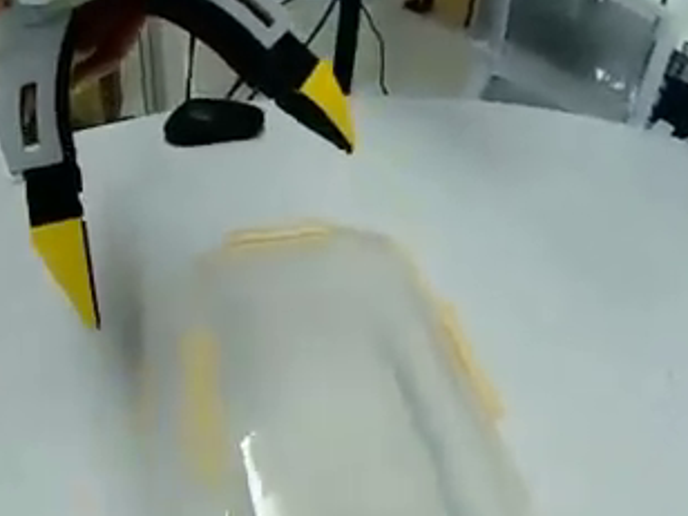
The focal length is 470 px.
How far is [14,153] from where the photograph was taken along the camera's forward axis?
0.145 metres

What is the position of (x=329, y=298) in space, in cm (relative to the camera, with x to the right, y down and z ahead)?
(-0.9, 2.6, 30.5)

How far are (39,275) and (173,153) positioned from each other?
0.185 meters

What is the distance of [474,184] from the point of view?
1.428 ft

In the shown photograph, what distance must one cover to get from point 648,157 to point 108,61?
70.4 centimetres

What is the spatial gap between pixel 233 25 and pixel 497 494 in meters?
0.260

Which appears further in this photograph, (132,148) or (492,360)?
(132,148)

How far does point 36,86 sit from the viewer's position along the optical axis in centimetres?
14.4

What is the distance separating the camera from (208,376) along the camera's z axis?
253mm

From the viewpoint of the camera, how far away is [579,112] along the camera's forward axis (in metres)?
1.010

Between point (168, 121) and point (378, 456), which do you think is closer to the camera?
point (378, 456)

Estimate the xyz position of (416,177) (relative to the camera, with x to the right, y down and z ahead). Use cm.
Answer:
(6.6, -7.6, 43.0)

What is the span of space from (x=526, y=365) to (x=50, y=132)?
11.28 inches

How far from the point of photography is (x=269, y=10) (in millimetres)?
189

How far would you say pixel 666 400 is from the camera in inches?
10.60

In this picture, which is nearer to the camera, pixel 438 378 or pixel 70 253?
pixel 70 253

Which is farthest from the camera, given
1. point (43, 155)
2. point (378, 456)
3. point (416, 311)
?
point (416, 311)

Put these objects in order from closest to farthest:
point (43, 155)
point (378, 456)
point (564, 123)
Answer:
point (43, 155) < point (378, 456) < point (564, 123)

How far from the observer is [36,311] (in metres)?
0.278

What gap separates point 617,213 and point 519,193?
0.123 meters

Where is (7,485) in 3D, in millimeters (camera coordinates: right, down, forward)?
(-185, 113, 186)

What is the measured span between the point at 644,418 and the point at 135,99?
1998 mm

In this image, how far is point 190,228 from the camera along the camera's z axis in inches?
13.73
